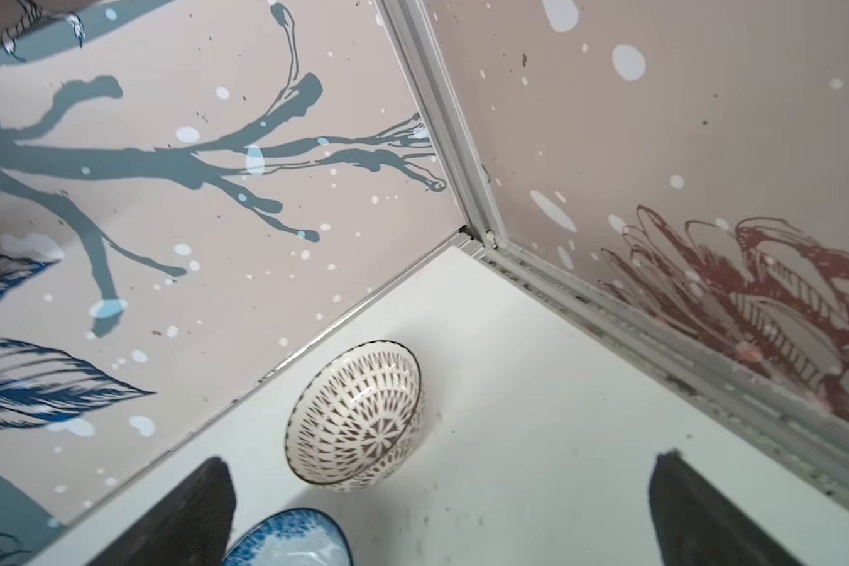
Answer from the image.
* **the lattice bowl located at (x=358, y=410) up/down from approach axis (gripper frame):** down by 8.0 in
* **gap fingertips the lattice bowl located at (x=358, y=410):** 11.6 in
